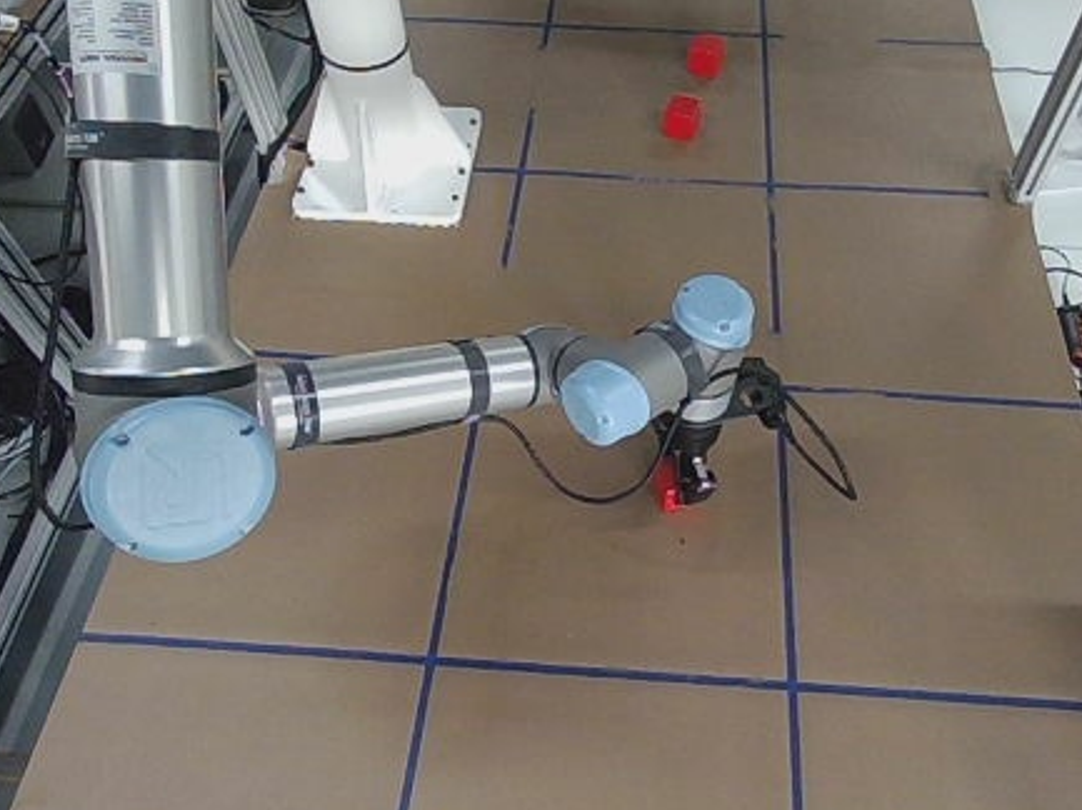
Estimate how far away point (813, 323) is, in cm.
130.4
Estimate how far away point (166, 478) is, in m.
0.59
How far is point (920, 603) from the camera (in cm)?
106.1
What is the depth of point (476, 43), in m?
1.68
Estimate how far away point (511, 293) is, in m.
1.33
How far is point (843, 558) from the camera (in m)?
1.09
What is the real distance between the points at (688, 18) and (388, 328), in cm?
87.5
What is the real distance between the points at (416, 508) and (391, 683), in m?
0.21
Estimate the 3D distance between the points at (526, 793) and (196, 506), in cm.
50.6
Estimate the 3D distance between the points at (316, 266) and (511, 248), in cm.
28.8
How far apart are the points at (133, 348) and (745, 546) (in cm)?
72.3
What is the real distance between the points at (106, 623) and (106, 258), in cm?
62.1
